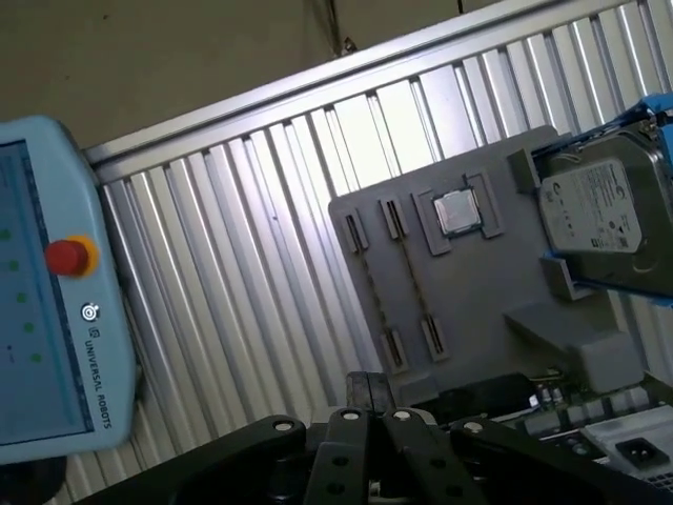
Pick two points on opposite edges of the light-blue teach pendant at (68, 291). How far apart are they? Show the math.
Real size: about 28.4 cm
Edge pixels: (68, 134), (68, 455)
Size in the image = 455 - 134 = 321 px
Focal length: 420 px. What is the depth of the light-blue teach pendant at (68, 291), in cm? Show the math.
Distance from the camera = focal length * real size / size in the image = 420 * 28.4 / 321 = 37.2 cm
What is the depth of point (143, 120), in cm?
121.2
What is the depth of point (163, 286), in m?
0.392
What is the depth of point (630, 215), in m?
0.241
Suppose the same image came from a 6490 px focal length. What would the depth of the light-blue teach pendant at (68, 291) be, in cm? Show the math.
Distance from the camera = focal length * real size / size in the image = 6490 * 28.4 / 321 = 574.2 cm
